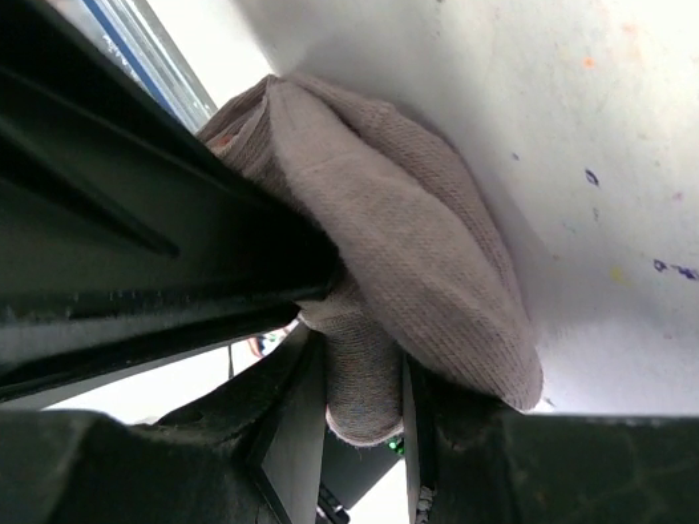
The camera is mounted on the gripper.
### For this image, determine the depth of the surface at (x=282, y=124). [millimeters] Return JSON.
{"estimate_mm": 103}

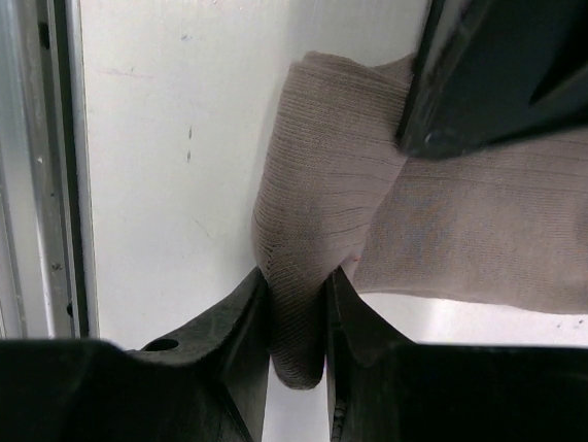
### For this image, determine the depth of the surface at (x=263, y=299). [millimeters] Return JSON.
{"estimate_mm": 120}

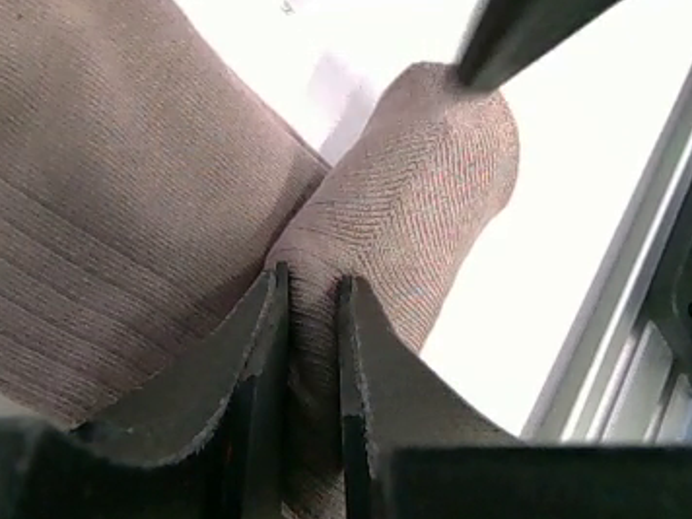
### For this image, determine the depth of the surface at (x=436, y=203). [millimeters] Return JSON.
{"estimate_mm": 146}

